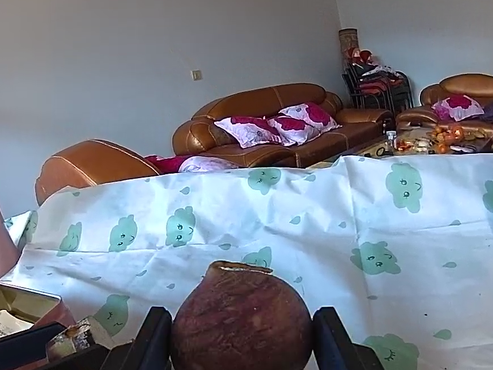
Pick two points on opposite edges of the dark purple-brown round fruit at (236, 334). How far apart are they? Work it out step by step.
True span ≈ 4.6 cm
Edge pixels: (176, 316), (309, 356)
Span in pixels = √((309 − 176)² + (356 − 316)²) = 139 px
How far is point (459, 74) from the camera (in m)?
3.25
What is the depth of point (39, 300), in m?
0.28
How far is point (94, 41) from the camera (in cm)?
224.8
